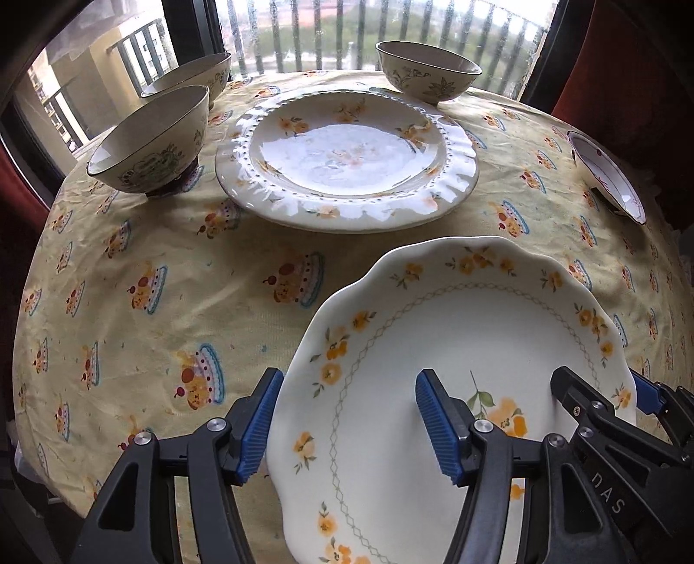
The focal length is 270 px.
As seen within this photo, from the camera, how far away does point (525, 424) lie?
0.12m

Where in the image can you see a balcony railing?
[325, 35]

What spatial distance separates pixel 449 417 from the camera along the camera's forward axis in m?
0.08

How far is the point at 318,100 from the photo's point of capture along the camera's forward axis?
0.20 meters

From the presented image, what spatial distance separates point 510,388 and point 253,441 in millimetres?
133

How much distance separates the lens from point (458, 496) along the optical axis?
0.337 ft

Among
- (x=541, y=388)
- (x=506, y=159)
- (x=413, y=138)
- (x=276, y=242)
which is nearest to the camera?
(x=541, y=388)

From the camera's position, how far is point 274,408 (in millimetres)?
98

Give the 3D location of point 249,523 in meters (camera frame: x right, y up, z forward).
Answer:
(-0.060, -0.130, 0.109)

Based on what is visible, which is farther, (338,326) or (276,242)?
(276,242)

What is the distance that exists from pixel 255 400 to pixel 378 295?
0.234 ft

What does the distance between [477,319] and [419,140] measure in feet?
0.54

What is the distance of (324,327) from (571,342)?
15.2cm

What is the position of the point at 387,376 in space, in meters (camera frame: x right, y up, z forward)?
(0.018, -0.036, 0.127)

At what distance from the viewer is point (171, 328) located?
148 millimetres

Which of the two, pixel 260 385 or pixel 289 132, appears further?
pixel 289 132

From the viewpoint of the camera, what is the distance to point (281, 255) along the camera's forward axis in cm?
16.6

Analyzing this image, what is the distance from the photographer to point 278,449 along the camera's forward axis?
3.45 inches
